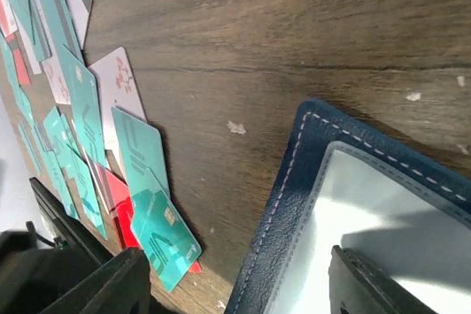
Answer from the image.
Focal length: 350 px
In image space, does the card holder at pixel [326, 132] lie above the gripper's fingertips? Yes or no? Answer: yes
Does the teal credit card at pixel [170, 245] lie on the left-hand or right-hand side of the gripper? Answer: left
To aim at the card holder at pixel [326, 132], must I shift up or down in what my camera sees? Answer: up
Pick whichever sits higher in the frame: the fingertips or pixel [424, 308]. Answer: the fingertips
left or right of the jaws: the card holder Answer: right
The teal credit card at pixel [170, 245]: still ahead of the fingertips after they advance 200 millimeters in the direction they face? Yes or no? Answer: no
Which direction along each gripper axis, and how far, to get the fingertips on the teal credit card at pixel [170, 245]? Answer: 40 millimeters to the left, 65 millimeters down and 82 millimeters forward
